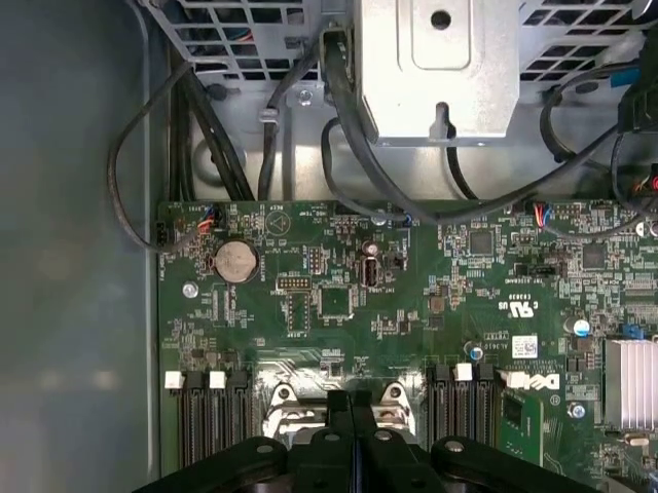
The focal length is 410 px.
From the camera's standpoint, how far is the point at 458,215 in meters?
0.194

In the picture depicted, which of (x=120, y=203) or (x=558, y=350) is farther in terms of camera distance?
(x=558, y=350)

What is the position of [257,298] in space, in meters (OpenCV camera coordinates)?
(-0.034, 0.024, 0.204)

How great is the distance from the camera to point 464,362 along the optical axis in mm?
205

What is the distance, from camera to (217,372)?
0.185 metres

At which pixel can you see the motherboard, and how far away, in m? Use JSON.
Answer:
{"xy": [340, 267], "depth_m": 0.204}

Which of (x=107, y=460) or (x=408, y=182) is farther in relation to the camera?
(x=408, y=182)

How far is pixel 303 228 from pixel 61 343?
0.369ft

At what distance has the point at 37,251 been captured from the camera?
11.8cm

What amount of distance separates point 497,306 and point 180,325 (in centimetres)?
15.9

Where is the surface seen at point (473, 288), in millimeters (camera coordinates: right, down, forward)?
(74, 19, 205)

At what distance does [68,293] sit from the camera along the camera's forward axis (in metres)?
0.134

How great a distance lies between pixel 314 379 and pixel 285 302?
0.041 meters

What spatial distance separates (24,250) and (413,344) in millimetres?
165

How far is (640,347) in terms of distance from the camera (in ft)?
0.645

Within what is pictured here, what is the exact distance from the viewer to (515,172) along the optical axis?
0.719 feet

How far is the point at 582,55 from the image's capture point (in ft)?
0.599

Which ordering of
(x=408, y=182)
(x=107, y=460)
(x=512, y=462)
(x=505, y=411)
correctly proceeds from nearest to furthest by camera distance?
(x=512, y=462) < (x=107, y=460) < (x=505, y=411) < (x=408, y=182)
